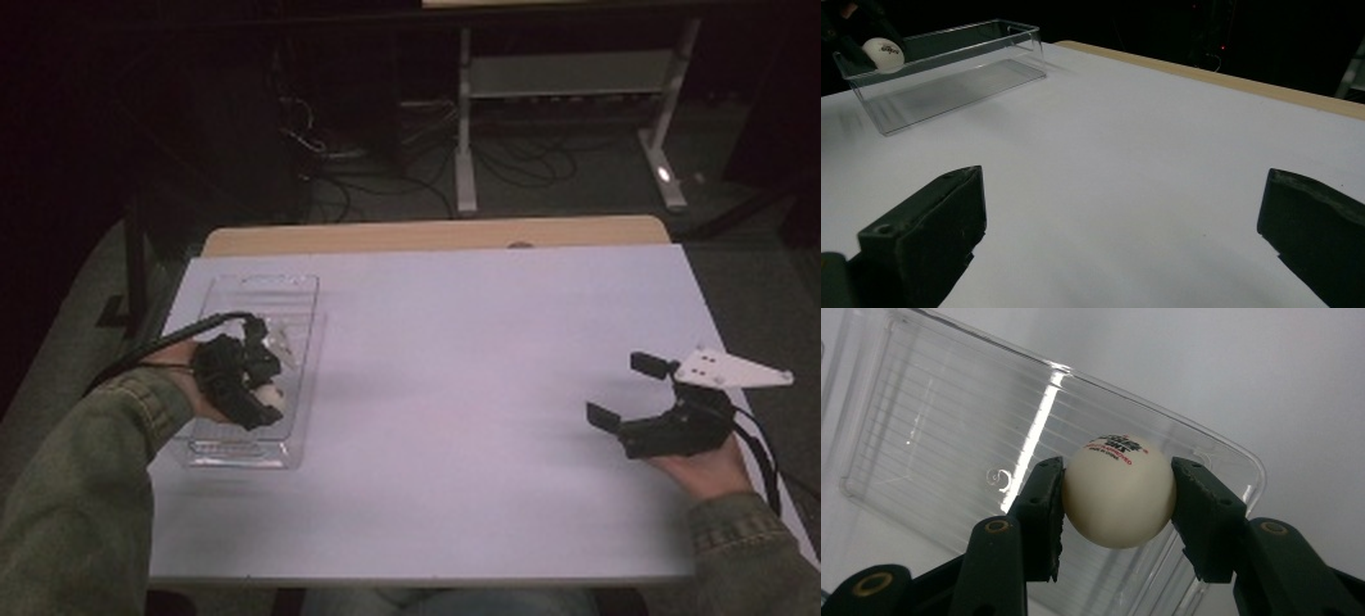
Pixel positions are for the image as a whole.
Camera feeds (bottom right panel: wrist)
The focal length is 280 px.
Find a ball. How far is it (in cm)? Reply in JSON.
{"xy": [1118, 493], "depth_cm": 7.2}
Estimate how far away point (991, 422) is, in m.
0.201
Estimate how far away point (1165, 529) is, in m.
0.185
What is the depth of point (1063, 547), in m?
0.200
